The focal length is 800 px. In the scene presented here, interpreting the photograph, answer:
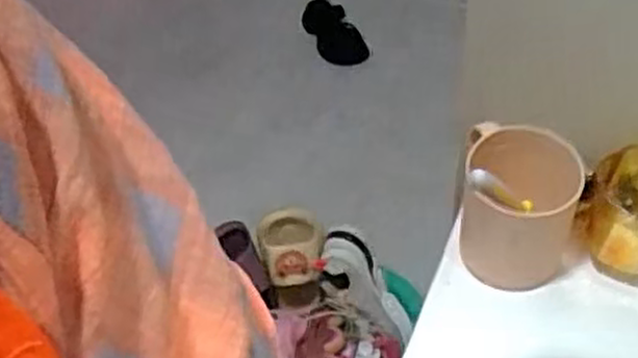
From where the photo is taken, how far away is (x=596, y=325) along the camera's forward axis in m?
0.63

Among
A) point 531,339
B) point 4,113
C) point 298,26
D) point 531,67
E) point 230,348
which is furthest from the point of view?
point 298,26

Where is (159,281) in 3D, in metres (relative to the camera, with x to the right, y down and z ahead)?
(-0.050, 0.032, 0.251)

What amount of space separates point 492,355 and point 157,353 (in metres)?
0.45

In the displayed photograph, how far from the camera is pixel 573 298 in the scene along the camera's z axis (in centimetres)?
64.8

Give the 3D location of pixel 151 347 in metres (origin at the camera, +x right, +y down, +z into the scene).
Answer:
(-0.051, 0.052, 0.247)

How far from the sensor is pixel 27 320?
0.693 feet

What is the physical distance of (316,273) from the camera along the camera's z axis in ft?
5.10

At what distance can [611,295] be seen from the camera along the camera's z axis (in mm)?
645

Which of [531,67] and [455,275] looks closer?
[455,275]

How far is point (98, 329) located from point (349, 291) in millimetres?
1341

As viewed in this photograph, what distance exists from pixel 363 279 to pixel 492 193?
3.226ft

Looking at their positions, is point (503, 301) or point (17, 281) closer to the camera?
point (17, 281)

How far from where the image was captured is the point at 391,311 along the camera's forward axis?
1.55m

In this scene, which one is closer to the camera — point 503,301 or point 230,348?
point 230,348

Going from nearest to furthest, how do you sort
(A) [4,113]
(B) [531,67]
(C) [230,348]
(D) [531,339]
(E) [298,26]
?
1. (A) [4,113]
2. (C) [230,348]
3. (D) [531,339]
4. (B) [531,67]
5. (E) [298,26]

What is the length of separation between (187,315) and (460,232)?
432 mm

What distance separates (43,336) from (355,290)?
1355 millimetres

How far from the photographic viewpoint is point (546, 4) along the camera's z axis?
152.9 cm

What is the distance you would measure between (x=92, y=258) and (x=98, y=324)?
0.02m

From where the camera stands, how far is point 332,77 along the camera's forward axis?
2.72 metres

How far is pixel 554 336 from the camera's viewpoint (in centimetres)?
63.2

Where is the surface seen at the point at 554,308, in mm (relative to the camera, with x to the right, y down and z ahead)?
(189, 104, 643)
